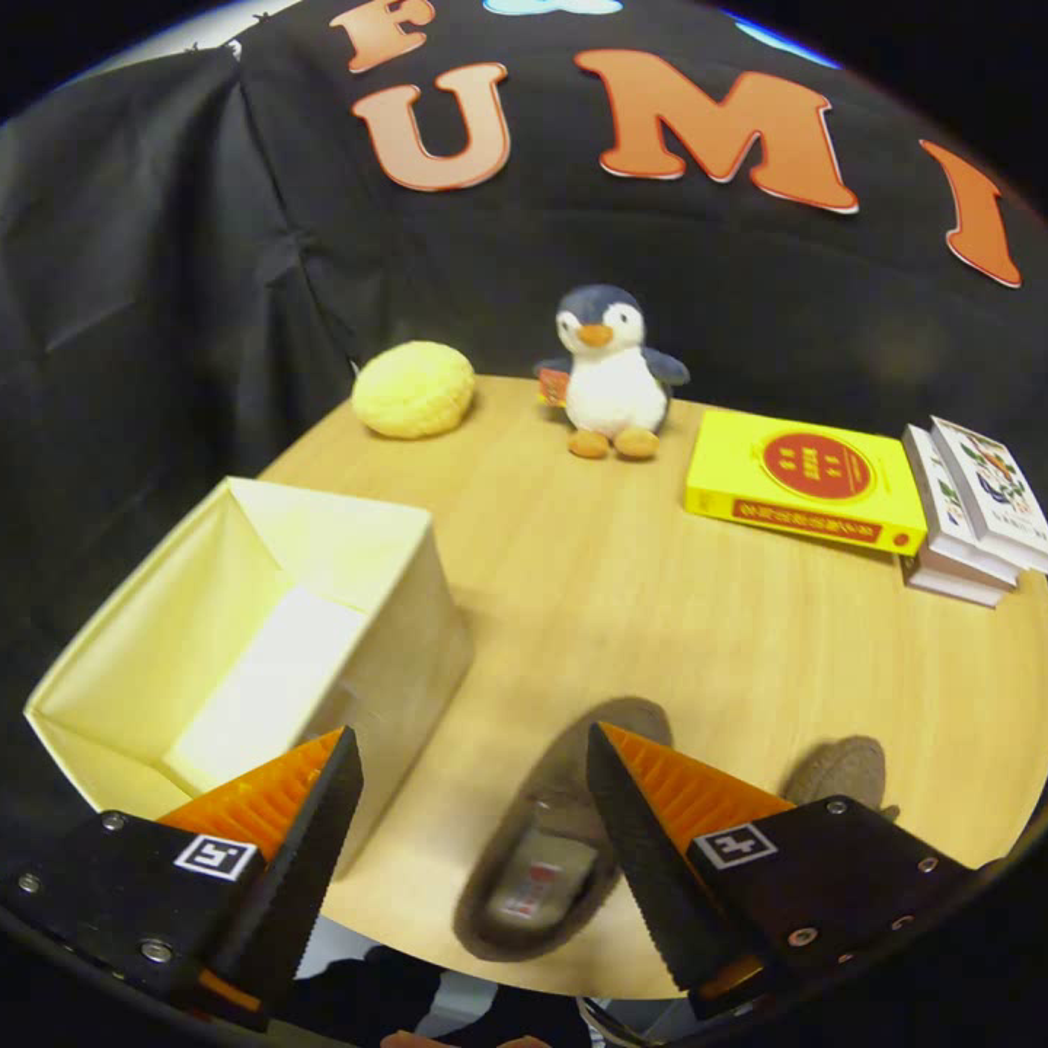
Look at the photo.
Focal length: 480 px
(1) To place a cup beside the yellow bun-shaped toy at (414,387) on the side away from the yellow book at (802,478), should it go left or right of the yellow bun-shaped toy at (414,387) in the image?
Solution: left
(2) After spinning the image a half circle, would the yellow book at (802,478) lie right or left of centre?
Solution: left
